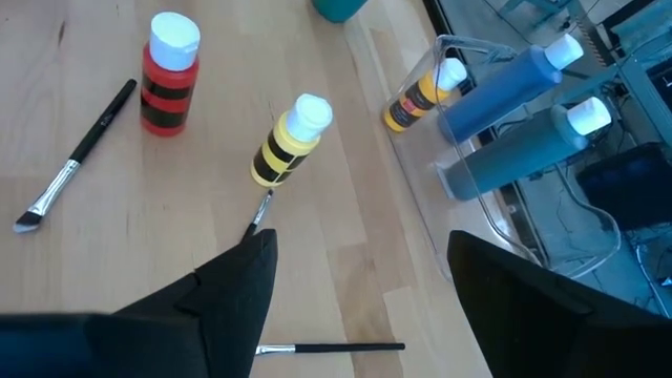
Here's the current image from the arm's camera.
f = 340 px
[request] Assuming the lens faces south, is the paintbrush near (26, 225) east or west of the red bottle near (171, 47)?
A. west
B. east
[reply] B. east
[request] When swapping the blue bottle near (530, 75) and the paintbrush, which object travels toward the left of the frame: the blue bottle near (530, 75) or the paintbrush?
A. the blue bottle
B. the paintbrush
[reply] A. the blue bottle
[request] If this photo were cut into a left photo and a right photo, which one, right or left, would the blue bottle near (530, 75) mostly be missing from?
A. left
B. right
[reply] A. left
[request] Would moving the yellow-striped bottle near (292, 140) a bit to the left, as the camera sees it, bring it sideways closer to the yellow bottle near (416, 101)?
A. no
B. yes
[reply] A. no
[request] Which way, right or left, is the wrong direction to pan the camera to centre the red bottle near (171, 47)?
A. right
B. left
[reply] A. right
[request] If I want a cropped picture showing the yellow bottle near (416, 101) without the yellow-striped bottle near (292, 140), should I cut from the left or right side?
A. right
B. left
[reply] B. left
